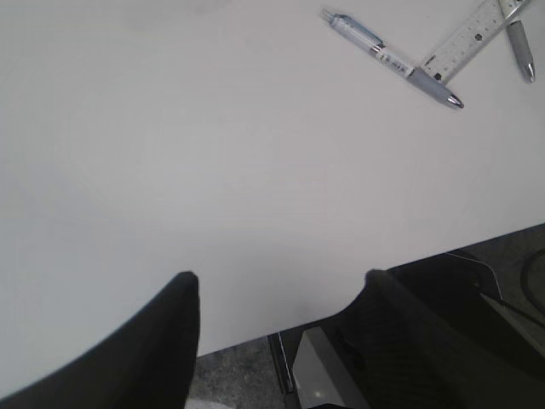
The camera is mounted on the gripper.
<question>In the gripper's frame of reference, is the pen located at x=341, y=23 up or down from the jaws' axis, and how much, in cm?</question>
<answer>In the tool frame, the vertical correction needed to align with the pen located at x=341, y=23 is 7.7 centimetres up.</answer>
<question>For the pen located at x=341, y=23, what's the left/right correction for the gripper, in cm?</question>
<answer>Roughly 5.5 centimetres right for the pen located at x=341, y=23.</answer>
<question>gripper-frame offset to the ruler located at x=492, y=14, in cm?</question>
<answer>The fingertips will meet the ruler located at x=492, y=14 after a gripper-frame move of 19.2 centimetres right, 8.4 centimetres up and 31.0 centimetres forward.</answer>
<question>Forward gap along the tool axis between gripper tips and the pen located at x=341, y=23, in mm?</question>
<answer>294 millimetres along the approach axis.</answer>
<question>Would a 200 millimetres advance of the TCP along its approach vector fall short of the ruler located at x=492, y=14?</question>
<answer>Yep.</answer>
